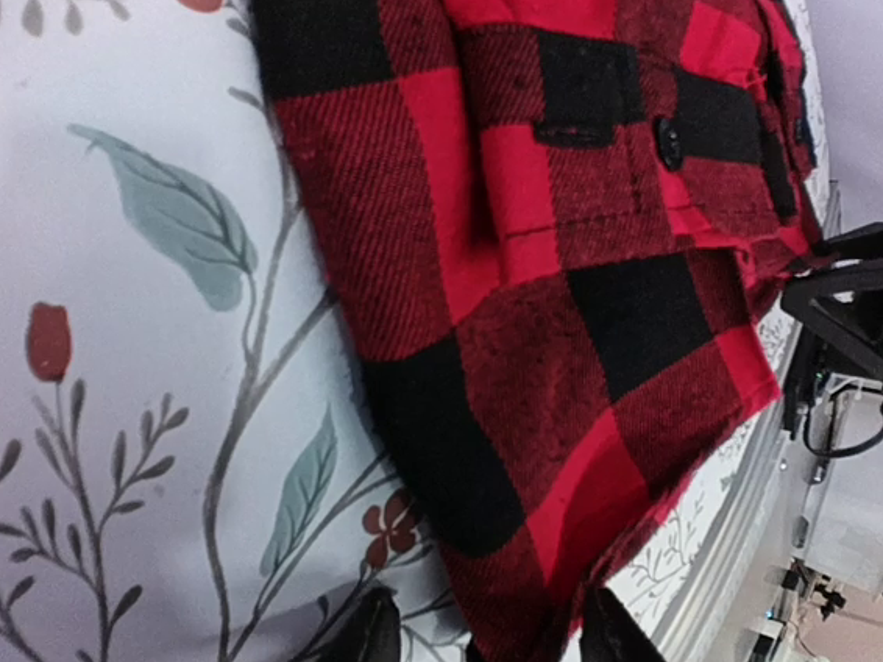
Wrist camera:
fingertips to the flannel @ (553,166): 81mm
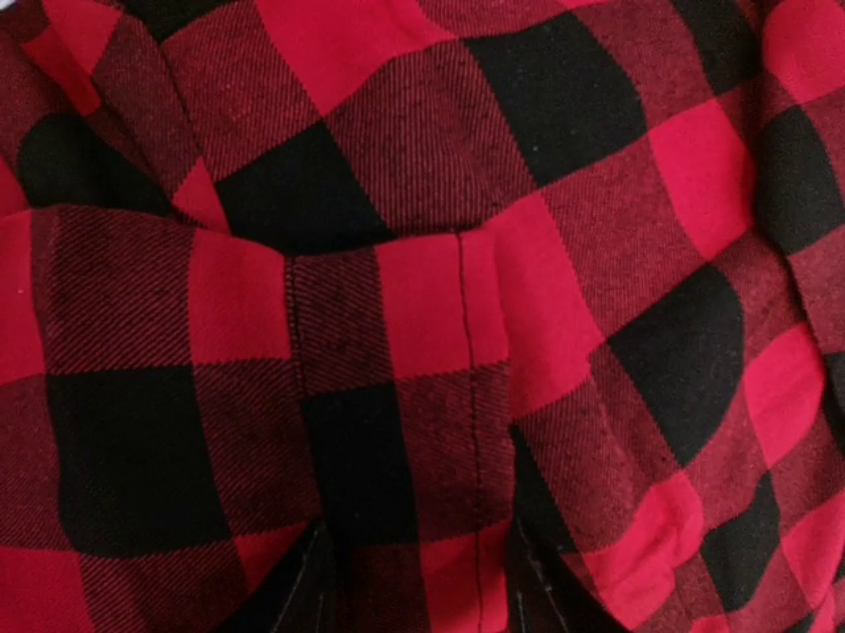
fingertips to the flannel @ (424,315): 51mm
